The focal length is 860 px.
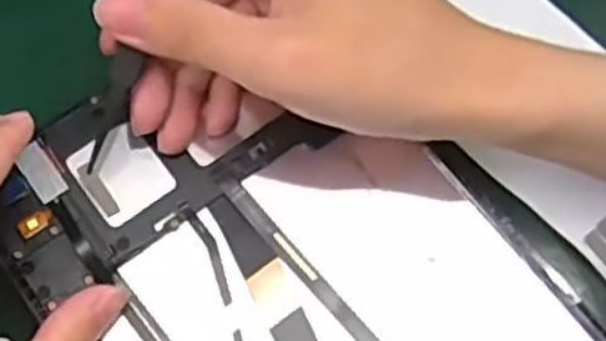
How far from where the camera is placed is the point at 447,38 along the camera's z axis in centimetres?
27.3

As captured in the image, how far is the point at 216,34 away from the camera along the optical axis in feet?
0.851

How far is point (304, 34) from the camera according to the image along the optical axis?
0.258 m

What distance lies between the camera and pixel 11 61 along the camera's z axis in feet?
1.041

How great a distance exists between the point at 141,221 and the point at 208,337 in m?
0.046

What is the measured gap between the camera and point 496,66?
0.273 meters

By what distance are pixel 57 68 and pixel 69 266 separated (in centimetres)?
7.7

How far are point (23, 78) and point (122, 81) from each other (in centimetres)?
5.8

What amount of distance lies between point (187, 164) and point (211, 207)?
1.9 cm

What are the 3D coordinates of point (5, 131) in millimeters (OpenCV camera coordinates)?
(-92, -12, 259)

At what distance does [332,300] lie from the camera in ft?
0.955

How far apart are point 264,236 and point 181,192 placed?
0.108 feet

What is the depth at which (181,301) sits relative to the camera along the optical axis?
0.945ft

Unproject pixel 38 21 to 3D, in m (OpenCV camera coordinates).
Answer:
(-0.101, -0.057, 0.322)

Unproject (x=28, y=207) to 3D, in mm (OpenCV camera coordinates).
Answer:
(-95, 13, 290)

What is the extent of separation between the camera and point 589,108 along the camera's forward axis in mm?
269

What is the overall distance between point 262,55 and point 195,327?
9.4 centimetres

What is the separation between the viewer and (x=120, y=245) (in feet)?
0.945
